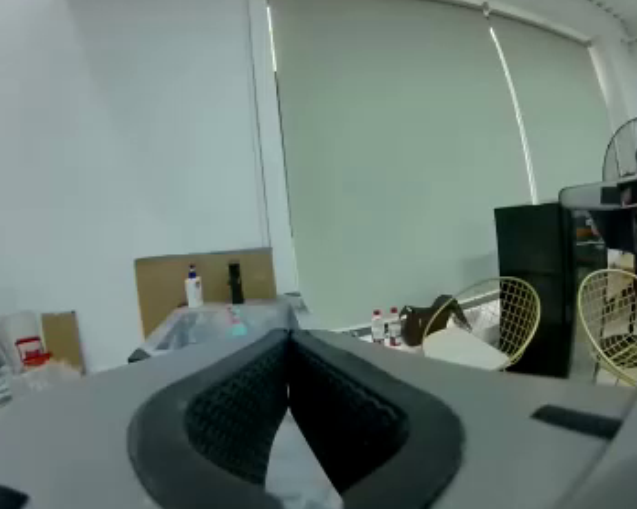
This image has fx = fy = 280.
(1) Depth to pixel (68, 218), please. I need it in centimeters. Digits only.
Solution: 96.1
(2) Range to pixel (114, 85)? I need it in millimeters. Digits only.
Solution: 919
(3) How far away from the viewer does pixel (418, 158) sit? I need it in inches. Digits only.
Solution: 59.9
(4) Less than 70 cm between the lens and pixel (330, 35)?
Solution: No.
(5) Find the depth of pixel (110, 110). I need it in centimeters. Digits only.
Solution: 93.7
